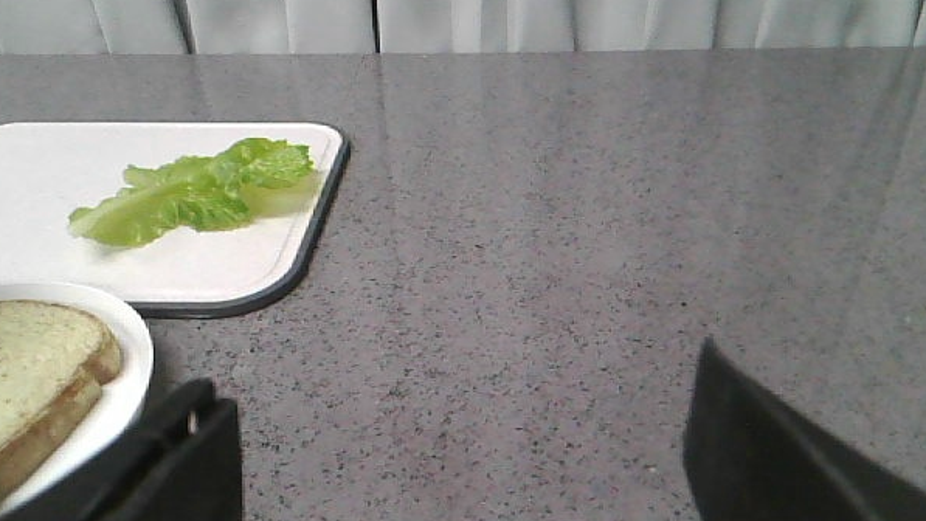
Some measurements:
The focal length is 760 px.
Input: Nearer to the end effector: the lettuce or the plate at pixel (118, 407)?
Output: the plate
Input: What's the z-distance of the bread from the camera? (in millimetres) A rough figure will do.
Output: 364 millimetres
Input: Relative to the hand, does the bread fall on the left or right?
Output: left
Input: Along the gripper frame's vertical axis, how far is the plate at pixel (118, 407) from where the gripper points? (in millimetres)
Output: down: 135 millimetres
